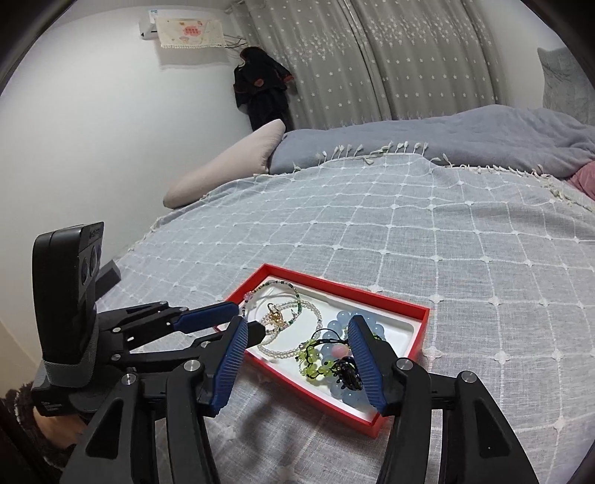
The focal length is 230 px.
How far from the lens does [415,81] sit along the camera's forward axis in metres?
1.37

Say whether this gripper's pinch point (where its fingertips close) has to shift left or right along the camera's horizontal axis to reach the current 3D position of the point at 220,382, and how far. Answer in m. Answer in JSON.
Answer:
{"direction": "left", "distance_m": 0.029}

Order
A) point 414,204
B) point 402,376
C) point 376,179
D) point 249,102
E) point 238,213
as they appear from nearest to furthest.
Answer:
point 402,376 < point 414,204 < point 376,179 < point 238,213 < point 249,102

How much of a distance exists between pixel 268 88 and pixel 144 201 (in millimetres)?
1566

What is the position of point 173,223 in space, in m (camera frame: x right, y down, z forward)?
(-0.467, -0.147, 0.765)

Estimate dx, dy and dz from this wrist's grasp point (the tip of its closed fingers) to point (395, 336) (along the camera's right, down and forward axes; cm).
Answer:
(7.1, 1.8, 2.5)

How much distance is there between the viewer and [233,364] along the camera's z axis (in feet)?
0.29

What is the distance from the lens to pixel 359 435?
134 millimetres

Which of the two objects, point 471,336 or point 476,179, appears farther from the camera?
point 476,179

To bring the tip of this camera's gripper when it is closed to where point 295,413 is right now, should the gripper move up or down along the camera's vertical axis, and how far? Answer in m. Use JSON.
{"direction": "down", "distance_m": 0.091}

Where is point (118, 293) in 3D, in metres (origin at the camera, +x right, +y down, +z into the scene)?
(-0.480, 0.082, 0.471)

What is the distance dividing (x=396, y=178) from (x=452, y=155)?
20.9 centimetres

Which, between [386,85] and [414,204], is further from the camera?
[386,85]

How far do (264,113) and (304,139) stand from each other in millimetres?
1526

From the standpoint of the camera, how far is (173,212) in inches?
32.46

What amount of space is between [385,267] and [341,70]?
226.6cm

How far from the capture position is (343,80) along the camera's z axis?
1651 millimetres

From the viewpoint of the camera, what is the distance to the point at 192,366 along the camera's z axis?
0.07 m

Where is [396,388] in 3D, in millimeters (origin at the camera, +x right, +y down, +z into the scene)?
(34, 43, 66)

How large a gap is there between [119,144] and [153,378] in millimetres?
1718

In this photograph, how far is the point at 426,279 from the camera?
0.24 meters

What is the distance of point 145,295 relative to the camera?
0.41 m

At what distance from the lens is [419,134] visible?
661 millimetres

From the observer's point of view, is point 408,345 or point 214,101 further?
point 214,101

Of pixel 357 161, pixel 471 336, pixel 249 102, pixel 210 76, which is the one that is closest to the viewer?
pixel 471 336

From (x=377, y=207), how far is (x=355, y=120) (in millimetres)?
1989

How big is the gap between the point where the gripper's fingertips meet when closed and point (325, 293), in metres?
0.08
